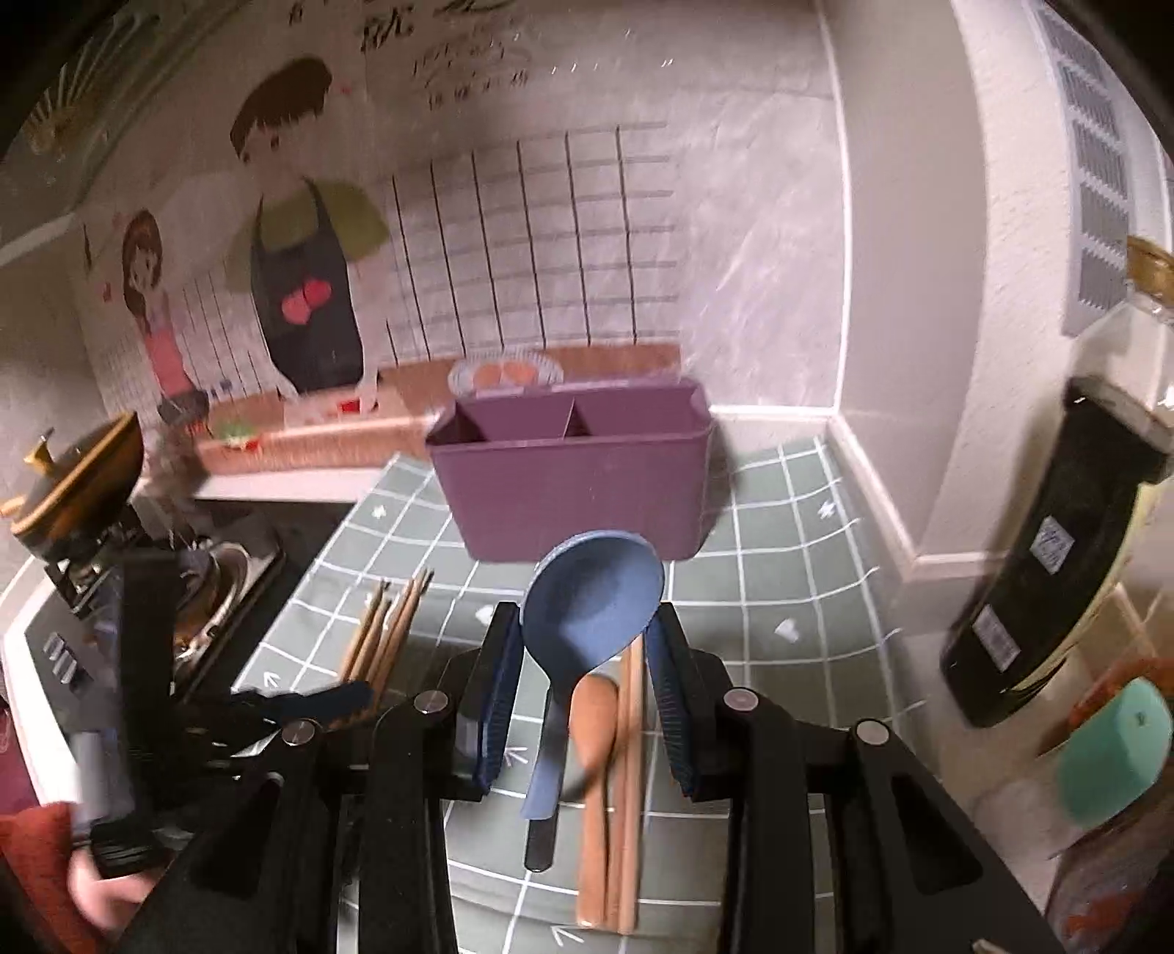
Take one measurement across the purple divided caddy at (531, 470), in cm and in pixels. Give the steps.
True span ≈ 18.0 cm
Endpoints: (436, 472), (707, 468)
Span in pixels = √((707 - 436)² + (472 - 468)²) = 271 px
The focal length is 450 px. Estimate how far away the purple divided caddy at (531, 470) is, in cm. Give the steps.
Depth = focal length · true span / span in pixels = 450 · 18.0 / 271 = 29.9 cm
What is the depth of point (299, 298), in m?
0.394
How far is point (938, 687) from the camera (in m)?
0.196
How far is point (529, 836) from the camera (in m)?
0.174
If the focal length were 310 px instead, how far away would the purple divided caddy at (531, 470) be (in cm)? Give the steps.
Depth = focal length · true span / span in pixels = 310 · 18.0 / 271 = 20.6 cm
